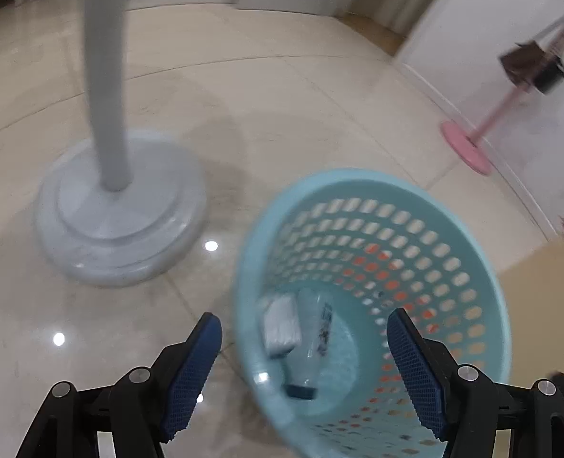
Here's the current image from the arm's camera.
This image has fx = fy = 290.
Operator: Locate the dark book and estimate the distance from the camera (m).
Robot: Not in frame.
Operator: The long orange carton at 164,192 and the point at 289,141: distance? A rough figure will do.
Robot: Long orange carton not found.
Operator: what depth is the point at 196,11 at
A rough figure will do.
Robot: ~1.17 m.
Operator: Please compute the straight-line distance between the light blue perforated basket at 463,336 and the point at 520,138. A rough figure will do.
Robot: ~1.58 m.
Operator: how far the pink stand at 468,145 from the point at 78,215
A rough figure will do.
Robot: ~1.59 m.
Operator: Need depth of the bottle at 313,346 from the camera. A rough figure will do.
Robot: ~0.38 m.
